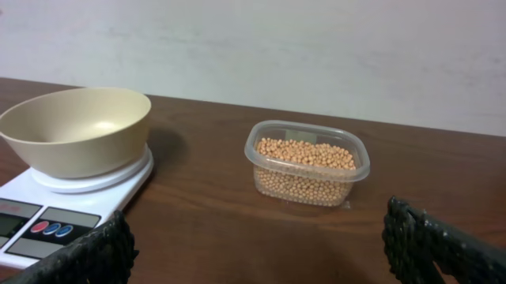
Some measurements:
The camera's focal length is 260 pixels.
How far is the bowl at <74, 130> from the end effector fingertips?
Answer:
38.8 cm
Relative to where the hand is now, is the white scale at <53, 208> left or right?
Answer:
Left
Determine if the end effector, advanced 38 cm along its pointing direction, would still be short of the white scale. True or false?
Answer:
False
